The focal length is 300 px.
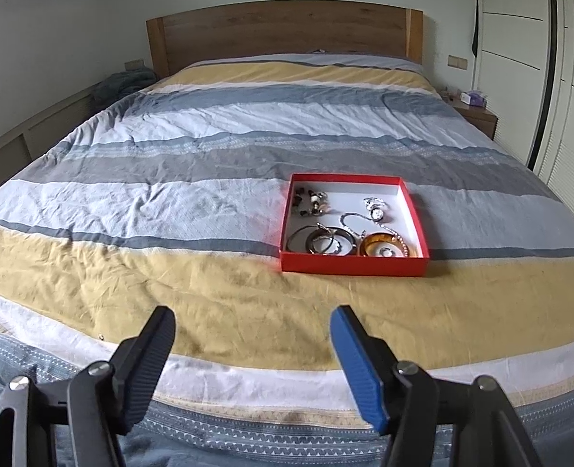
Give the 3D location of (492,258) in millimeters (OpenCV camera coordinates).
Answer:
(340, 40, 396)

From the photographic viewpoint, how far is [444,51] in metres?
1.589

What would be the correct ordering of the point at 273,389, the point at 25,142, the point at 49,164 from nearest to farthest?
the point at 273,389, the point at 49,164, the point at 25,142

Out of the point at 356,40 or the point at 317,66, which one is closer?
the point at 317,66

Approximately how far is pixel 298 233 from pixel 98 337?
330mm

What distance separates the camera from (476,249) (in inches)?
16.28

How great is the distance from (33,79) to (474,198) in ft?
6.848

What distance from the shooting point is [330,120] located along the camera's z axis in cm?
86.8

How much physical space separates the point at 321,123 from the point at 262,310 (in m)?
0.667

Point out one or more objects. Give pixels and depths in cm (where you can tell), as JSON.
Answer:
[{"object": "amber bangle", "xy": [382, 247]}, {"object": "bed", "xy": [171, 207], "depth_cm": 51.5}, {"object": "shallow red box", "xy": [353, 265], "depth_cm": 38.1}]

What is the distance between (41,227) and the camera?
0.456 m

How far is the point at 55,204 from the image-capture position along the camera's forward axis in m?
0.526

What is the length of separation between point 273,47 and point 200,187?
1.550 metres

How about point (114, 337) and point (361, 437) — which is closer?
point (361, 437)

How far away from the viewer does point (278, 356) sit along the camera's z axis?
301mm

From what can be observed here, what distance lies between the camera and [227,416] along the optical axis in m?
0.238

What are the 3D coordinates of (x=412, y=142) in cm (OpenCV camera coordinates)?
(34.7, -24.3, 72.9)

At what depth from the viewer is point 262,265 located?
403 mm
